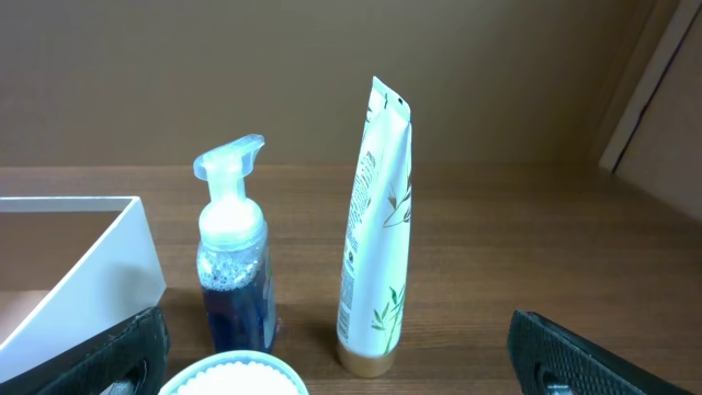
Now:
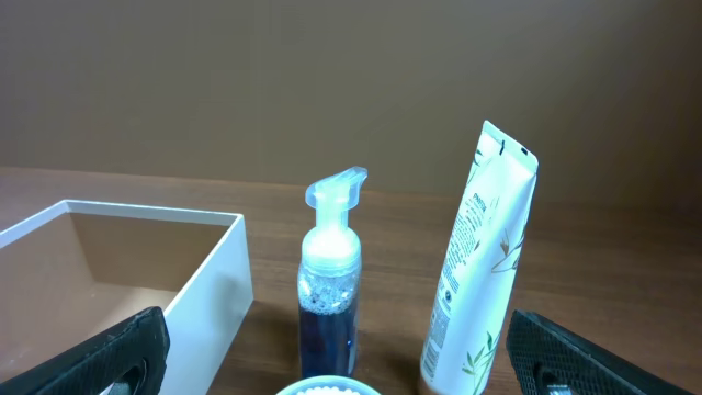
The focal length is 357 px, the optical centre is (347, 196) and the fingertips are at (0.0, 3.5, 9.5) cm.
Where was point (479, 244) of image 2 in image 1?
[370, 200]
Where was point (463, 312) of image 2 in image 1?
[364, 270]
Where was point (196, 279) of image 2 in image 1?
[78, 271]
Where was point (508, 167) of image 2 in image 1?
[390, 119]
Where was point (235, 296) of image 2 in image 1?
[140, 285]
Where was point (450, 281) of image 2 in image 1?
[351, 242]
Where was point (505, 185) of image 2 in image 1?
[388, 138]
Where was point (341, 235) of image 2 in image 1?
[240, 206]
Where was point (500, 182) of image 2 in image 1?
[385, 136]
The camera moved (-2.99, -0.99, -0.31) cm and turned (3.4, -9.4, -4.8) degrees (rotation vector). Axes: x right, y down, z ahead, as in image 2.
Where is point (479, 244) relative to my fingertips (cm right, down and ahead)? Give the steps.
In image 1: (370, 200)
Lens distortion: small
With the camera's turn undone = (370, 200) rotated by (-3.4, 9.4, 4.8) degrees = (429, 226)
Shift in x = 429 - 479 = -50 px
Pixels from centre = 429 - 347 = 82 px
Depth = (focal length * move right - pixels from centre * move ahead) / shift = (357 * (-2.99) - 82 * (-0.31)) / (-50) = (-1067.43 - (-25.42)) / (-50) = -1042.01 / (-50) = 20.8 cm
Right of the camera = (x - centre x) * depth / focal length = (479 - 347) * 20.8 / 357 = 7.7 cm
Down from the camera = (y - centre y) * depth / focal length = (244 - 196) * 20.8 / 357 = 2.8 cm
Offset = (right, down, depth) - fingertips = (7.7, 2.8, 20.8) - (0.0, 3.5, 9.5) = (7.7, -0.7, 11.3) cm
Would the fingertips close on that exact spot? no
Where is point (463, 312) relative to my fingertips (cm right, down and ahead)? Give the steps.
In image 1: (364, 270)
Lens distortion: small
With the camera's turn undone = (364, 270) rotated by (-3.4, 9.4, 4.8) degrees = (417, 298)
Shift in x = 417 - 463 = -46 px
Pixels from centre = 417 - 347 = 70 px
Depth = (focal length * move right - pixels from centre * move ahead) / shift = (357 * (-2.99) - 70 * (-0.31)) / (-46) = (-1067.43 - (-21.7)) / (-46) = -1045.73 / (-46) = 22.7 cm
Right of the camera = (x - centre x) * depth / focal length = (463 - 347) * 22.7 / 357 = 7.4 cm
Down from the camera = (y - centre y) * depth / focal length = (312 - 196) * 22.7 / 357 = 7.4 cm
Offset = (right, down, depth) - fingertips = (7.4, 7.4, 22.7) - (0.0, 3.5, 9.5) = (7.4, 3.9, 13.2) cm
Would the fingertips close on that exact spot? no
